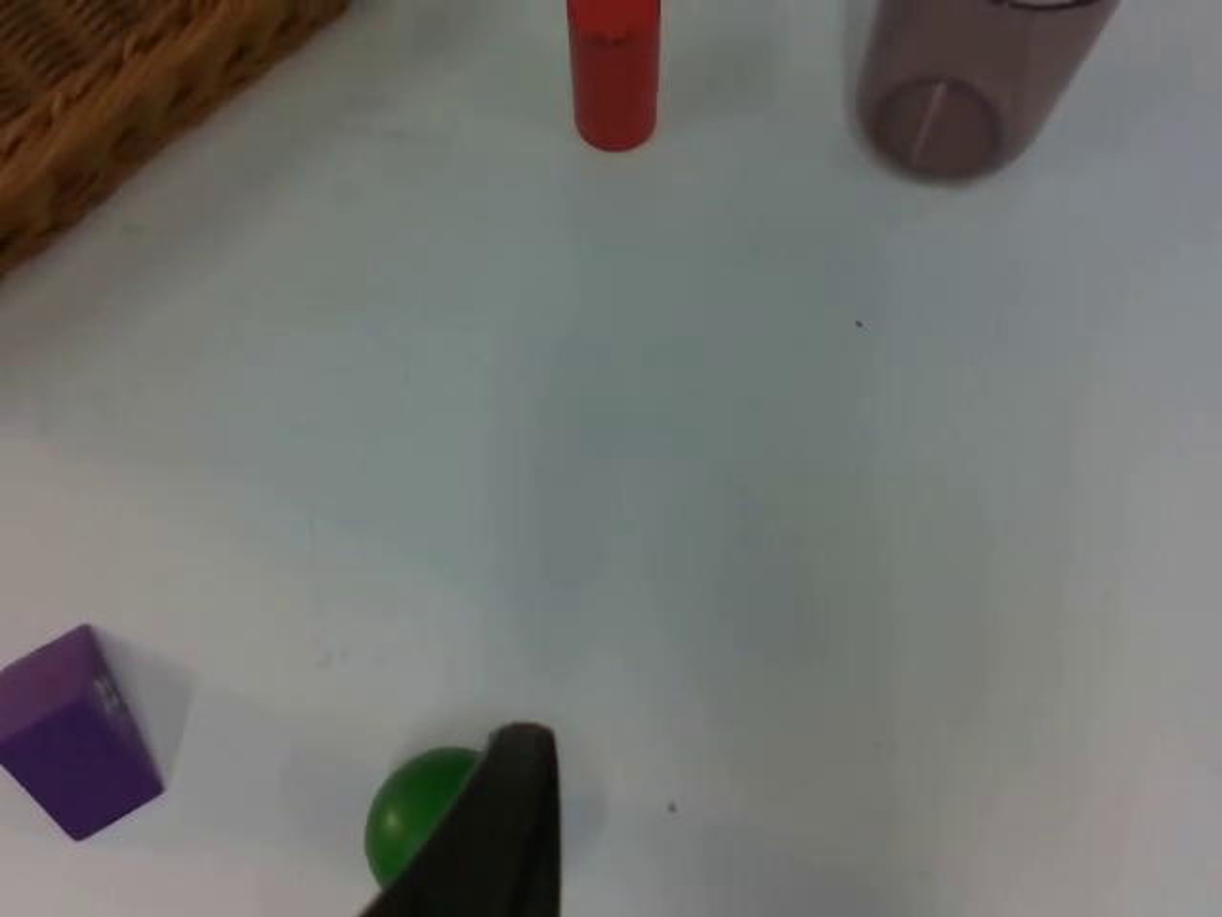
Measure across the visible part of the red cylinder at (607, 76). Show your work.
Physical span ≈ 2.8 cm
Edge pixels: (573, 76), (659, 76)
Span in the image = 659 - 573 = 86 px
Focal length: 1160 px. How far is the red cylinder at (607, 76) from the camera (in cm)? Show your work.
Depth = focal length * physical span / span in the image = 1160 * 2.8 / 86 = 37.8 cm
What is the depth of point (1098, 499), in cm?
36.9
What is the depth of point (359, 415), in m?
0.381
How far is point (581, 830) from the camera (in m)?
0.338
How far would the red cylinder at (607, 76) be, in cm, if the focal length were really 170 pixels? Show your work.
Depth = focal length * physical span / span in the image = 170 * 2.8 / 86 = 5.5 cm
